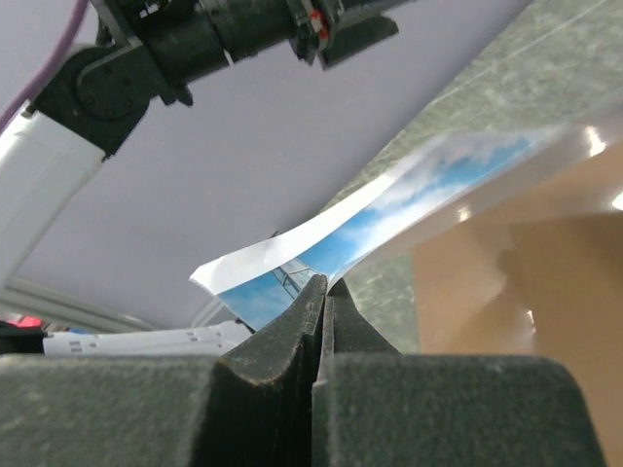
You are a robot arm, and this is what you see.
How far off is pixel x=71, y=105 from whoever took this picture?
0.288 m
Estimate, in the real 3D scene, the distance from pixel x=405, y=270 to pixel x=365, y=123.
0.274 m
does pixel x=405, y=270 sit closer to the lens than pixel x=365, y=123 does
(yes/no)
yes
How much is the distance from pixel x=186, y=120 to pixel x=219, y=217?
0.177 m
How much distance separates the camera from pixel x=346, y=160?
0.733 m
